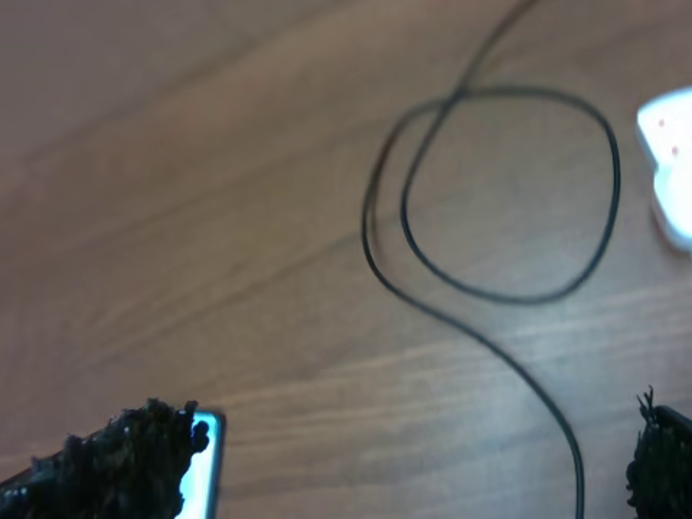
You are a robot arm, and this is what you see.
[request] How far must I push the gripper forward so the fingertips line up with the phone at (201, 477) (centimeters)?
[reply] 20.5 cm
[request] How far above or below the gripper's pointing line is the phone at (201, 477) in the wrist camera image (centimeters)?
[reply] down by 26.0 cm
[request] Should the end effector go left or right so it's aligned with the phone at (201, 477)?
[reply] left
